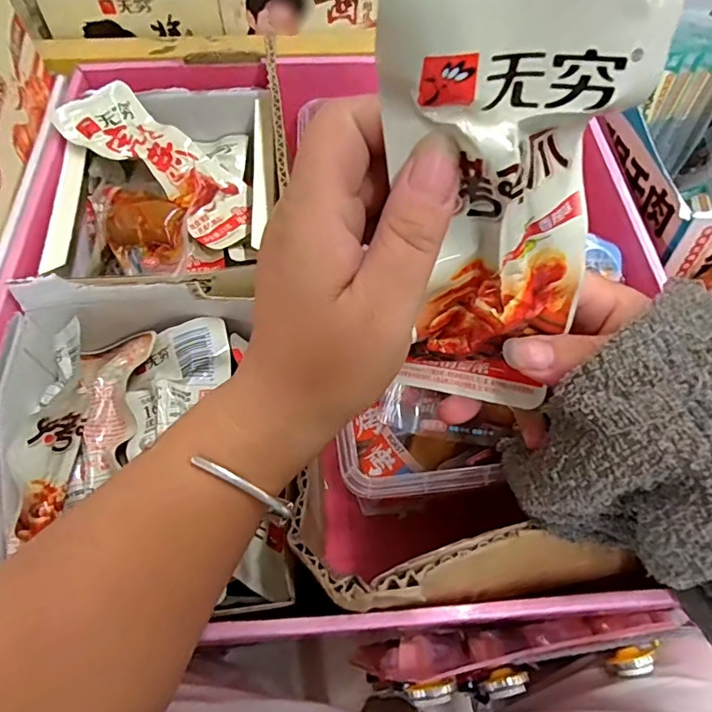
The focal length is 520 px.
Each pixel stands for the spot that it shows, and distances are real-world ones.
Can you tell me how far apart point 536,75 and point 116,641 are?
0.689 feet

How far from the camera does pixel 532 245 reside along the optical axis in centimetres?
17.4

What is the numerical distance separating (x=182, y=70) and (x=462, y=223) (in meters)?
0.340

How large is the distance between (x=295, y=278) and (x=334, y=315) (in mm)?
15

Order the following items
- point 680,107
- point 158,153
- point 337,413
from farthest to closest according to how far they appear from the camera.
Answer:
1. point 680,107
2. point 158,153
3. point 337,413

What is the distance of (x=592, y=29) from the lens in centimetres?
13.0

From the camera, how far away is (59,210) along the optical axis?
1.100 feet

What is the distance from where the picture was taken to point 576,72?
0.136m

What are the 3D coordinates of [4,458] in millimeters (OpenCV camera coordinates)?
(-194, 57, 285)

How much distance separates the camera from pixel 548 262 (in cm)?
17.8

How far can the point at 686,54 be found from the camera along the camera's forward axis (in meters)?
0.374

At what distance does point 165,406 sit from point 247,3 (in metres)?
0.328

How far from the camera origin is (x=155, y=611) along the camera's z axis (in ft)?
0.583

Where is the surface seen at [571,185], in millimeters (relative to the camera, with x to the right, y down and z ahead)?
(69, -55, 166)

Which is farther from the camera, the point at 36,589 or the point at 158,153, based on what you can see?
the point at 158,153

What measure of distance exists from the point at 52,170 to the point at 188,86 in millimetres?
126

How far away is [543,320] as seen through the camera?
0.644ft

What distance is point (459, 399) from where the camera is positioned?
0.735ft

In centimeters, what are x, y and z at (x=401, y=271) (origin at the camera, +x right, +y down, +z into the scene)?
(1.3, -2.4, 15.0)

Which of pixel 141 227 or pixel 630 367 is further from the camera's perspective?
pixel 141 227

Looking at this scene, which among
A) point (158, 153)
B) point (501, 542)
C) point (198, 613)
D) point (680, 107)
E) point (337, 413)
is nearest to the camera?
point (337, 413)

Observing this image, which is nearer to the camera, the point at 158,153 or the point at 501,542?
the point at 501,542

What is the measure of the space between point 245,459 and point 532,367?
0.109 metres
